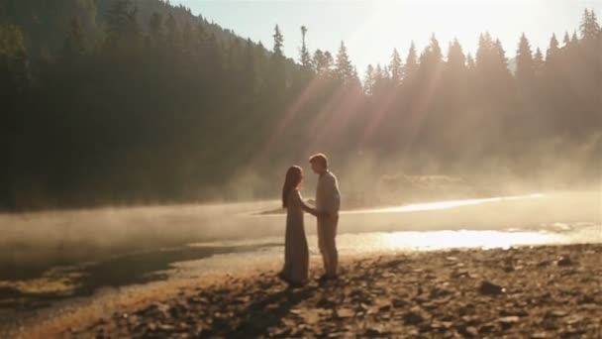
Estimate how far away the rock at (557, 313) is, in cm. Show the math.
Opposite edges: (545, 314), (567, 314)
True size ≈ 34.8 cm
Size in the image = 567 − 545 = 22 px
Focal length ≈ 550 px
Depth = focal length × true size / size in the image = 550 × 34.8 / 22 = 870.0 cm
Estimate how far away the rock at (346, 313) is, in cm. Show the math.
Opposite edges: (336, 313), (354, 313)
True size ≈ 34.0 cm
Size in the image = 354 − 336 = 18 px
Depth = focal length × true size / size in the image = 550 × 34.0 / 18 = 1038.9 cm
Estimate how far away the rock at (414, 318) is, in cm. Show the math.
Opposite edges: (402, 317), (423, 318)
True size ≈ 36.7 cm
Size in the image = √((423 − 402)² + (318 − 317)²) = 21 px
Depth = focal length × true size / size in the image = 550 × 36.7 / 21 = 961.2 cm
